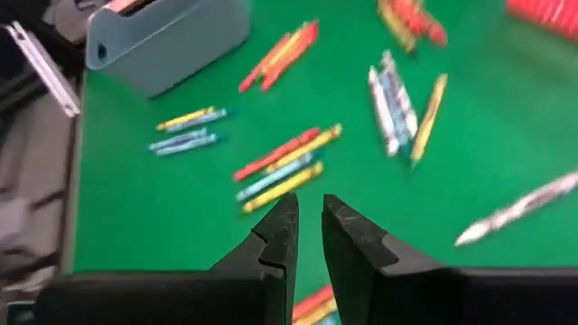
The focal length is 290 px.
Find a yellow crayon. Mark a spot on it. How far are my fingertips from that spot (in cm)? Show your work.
Where the fingertips would meet: at (315, 210), depth ≈ 10.9 cm
Yellow crayon: at (313, 171), depth ≈ 25.9 cm
Forward = object depth − fingertip depth = 25.9 − 10.9 = 15.0 cm
Right of the fingertips ≈ 1.3 cm
Down from the fingertips ≈ -0.9 cm
Total distance = √(forward² + right² + down²) = √(15.0² + 1.3² + (-0.9)²) = 15.1 cm
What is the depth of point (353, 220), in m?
0.083
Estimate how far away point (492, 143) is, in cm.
22.1
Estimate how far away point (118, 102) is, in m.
0.436
